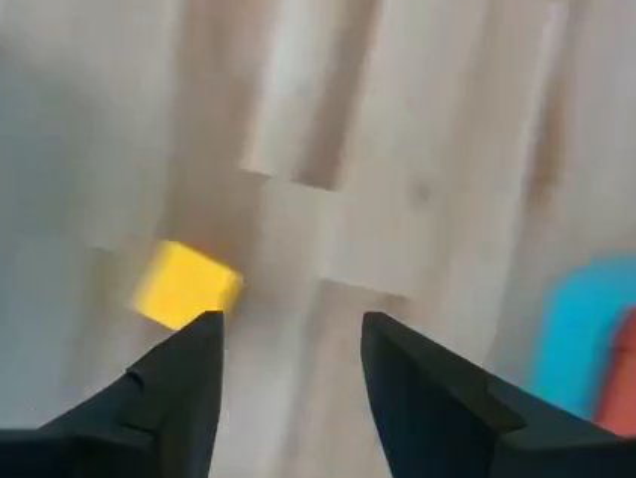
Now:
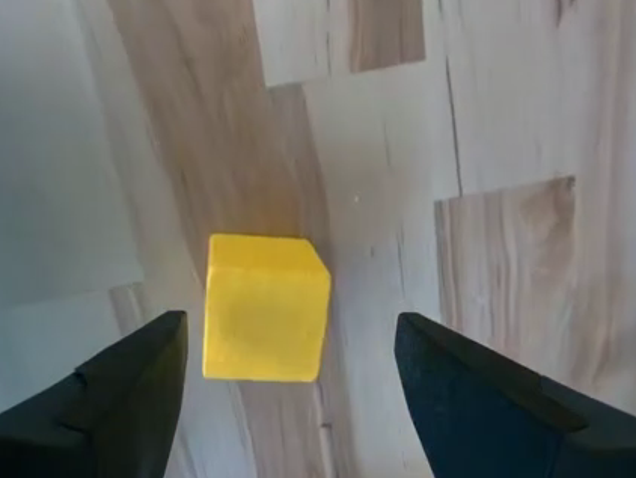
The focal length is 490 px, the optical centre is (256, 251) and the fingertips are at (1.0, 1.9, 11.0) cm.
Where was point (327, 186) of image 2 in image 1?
[256, 243]
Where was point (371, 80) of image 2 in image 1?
[303, 190]
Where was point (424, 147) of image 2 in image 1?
[322, 242]
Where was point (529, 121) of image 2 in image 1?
[389, 253]
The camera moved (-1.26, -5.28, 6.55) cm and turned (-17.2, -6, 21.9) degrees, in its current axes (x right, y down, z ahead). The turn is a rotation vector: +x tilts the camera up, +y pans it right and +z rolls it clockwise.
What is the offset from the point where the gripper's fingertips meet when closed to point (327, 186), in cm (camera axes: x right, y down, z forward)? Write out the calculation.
Same point in image 1: (256, 243)
Lens distortion: small
With the camera's turn undone = (256, 243) rotated by (17.2, 6, -21.9) degrees = (276, 84)
Parallax in y = 84 - 186 = -102 px
Pixels from centre = 84 - 251 = -167 px
Depth = (focal length * move down - pixels from centre * move ahead) / parallax = (490 * (-5.28) - (-167) * 6.55) / (-102) = (-2587.2 - (-1093.85)) / (-102) = -1493.35 / (-102) = 14.6 cm
Right of the camera = (x - centre x) * depth / focal length = (327 - 256) * 14.6 / 490 = 2.1 cm
Down from the camera = (y - centre y) * depth / focal length = (186 - 251) * 14.6 / 490 = -1.9 cm
Offset = (right, down, depth) - fingertips = (2.1, -1.9, 14.6) - (1.0, 1.9, 11.0) = (1.1, -3.8, 3.6) cm
Would closing now pinch that exact spot? no
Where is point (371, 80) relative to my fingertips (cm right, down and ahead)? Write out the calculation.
Same point in image 1: (303, 190)
Lens distortion: small
With the camera's turn undone = (303, 190) rotated by (17.2, 6, -21.9) degrees = (302, 6)
Parallax in y = 6 - 80 = -74 px
Pixels from centre = 6 - 251 = -245 px
Depth = (focal length * move down - pixels from centre * move ahead) / parallax = (490 * (-5.28) - (-245) * 6.55) / (-74) = (-2587.2 - (-1604.75)) / (-74) = -982.45 / (-74) = 13.3 cm
Right of the camera = (x - centre x) * depth / focal length = (371 - 256) * 13.3 / 490 = 3.1 cm
Down from the camera = (y - centre y) * depth / focal length = (80 - 251) * 13.3 / 490 = -4.6 cm
Offset = (right, down, depth) - fingertips = (3.1, -4.6, 13.3) - (1.0, 1.9, 11.0) = (2.1, -6.5, 2.3) cm
Would closing now pinch that exact spot? no
